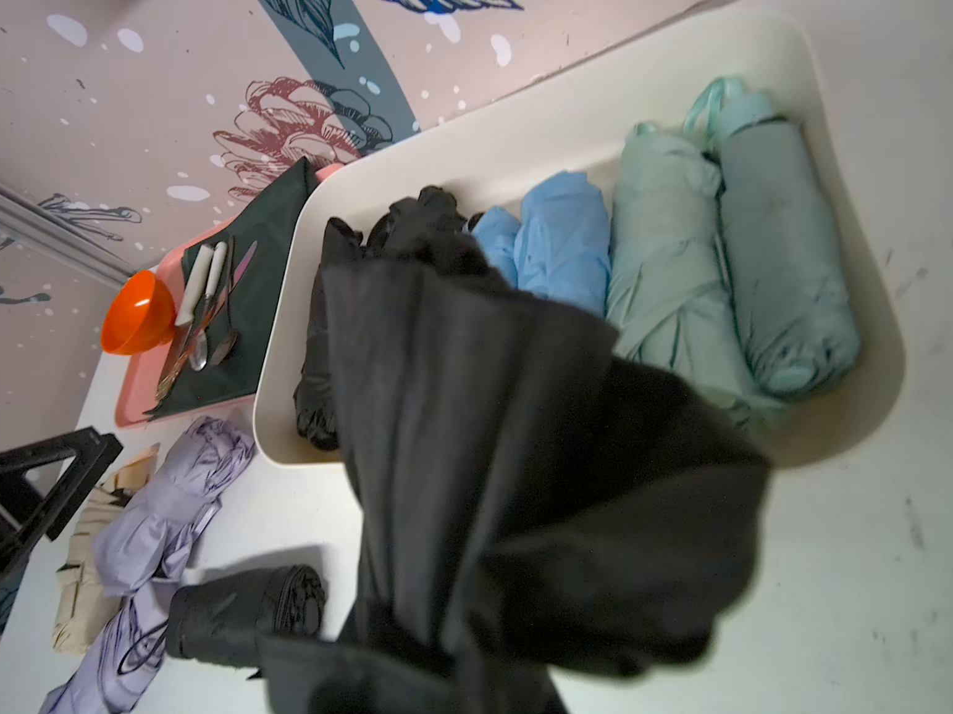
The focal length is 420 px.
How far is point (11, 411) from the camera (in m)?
0.63
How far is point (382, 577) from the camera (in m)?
0.07
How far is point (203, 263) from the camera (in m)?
0.57
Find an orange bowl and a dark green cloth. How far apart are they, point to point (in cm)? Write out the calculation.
Orange bowl: at (139, 322), depth ~ 57.0 cm
Dark green cloth: at (267, 220), depth ~ 54.3 cm
Offset in the image plane ~ 22.3 cm
Depth offset = 57.0 - 54.3 = 2.7 cm
Total distance = sqrt(offset in the image plane**2 + depth offset**2) = sqrt(22.3**2 + 2.7**2) = 22.5 cm
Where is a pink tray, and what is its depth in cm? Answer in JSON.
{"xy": [143, 381], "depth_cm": 57.6}
